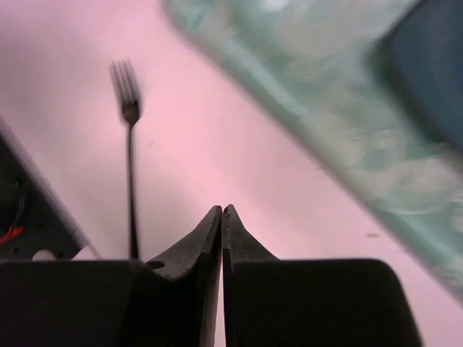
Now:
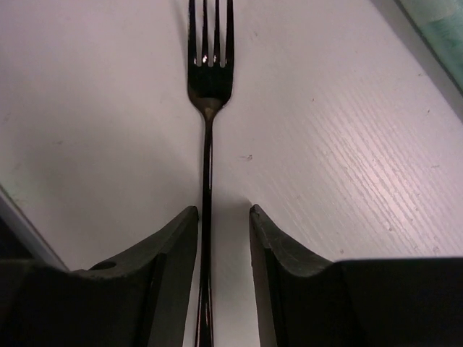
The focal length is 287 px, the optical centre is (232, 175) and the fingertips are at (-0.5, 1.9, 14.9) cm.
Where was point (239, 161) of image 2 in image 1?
[146, 146]
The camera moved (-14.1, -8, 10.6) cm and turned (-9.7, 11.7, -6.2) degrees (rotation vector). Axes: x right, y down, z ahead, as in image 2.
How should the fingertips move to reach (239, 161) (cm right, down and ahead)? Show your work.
Match in image 1: (146, 146)
Lens distortion: small
Without the rotation = (146, 146) rotated by (9.7, -11.7, 6.2) degrees = (79, 77)
Shift in x = 79 - 239 = -160 px
Pixels from centre = 79 - 232 = -153 px
Depth = (focal length * move right - pixels from centre * move ahead) / shift = (287 * (-14.1) - (-153) * 10.6) / (-160) = (-4046.7 - (-1621.8)) / (-160) = -2424.9 / (-160) = 15.2 cm
Right of the camera = (x - centre x) * depth / focal length = (239 - 232) * 15.2 / 287 = 0.4 cm
Down from the camera = (y - centre y) * depth / focal length = (161 - 175) * 15.2 / 287 = -0.7 cm
Offset = (right, down, depth) - fingertips = (0.4, -0.7, 15.2) - (-0.5, 1.9, 14.9) = (0.9, -2.6, 0.3) cm
Between the fingers? no
